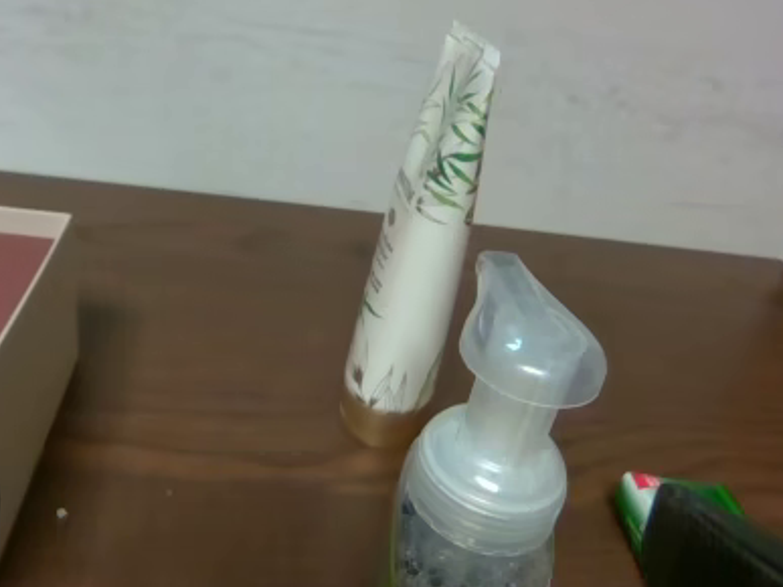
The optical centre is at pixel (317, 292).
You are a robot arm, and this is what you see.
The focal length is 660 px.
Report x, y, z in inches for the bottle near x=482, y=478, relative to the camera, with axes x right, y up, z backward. 1.6, -1.9, -6.5
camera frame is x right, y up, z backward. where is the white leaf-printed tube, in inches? 1.6, -0.6, -12.4
